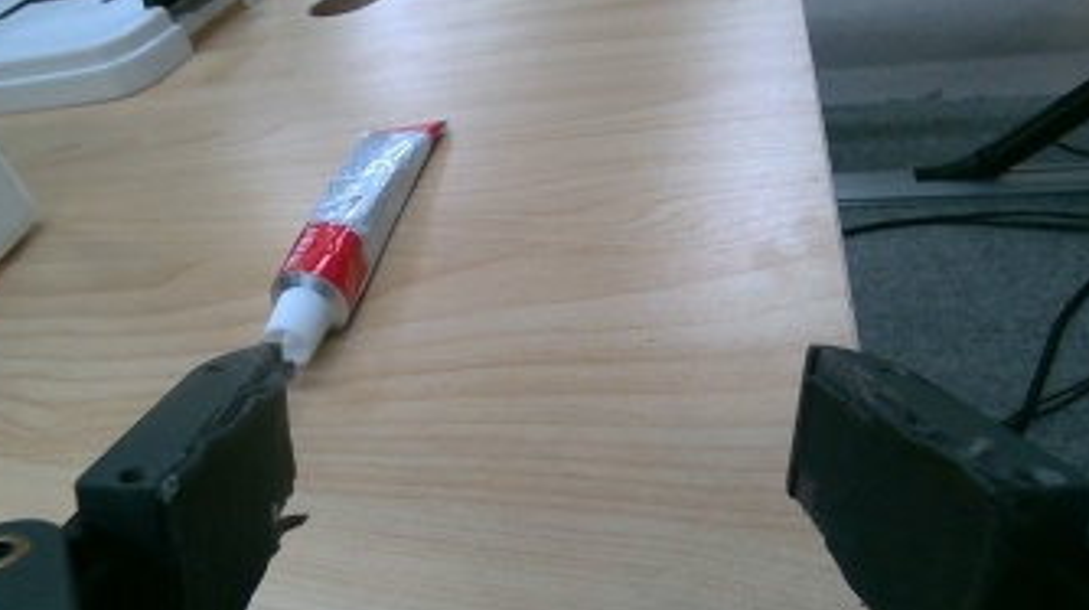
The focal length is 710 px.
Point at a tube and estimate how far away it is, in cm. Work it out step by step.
Pixel: (357, 216)
Edge pixels: (314, 215), (384, 250)
Span in pixels = √((384 - 314)² + (250 - 215)²) = 78 px
True span ≈ 2.2 cm
Depth = focal length × true span / span in pixels = 710 × 2.2 / 78 = 20.0 cm
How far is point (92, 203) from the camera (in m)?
0.293
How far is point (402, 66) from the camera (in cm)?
33.3
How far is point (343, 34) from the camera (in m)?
0.384
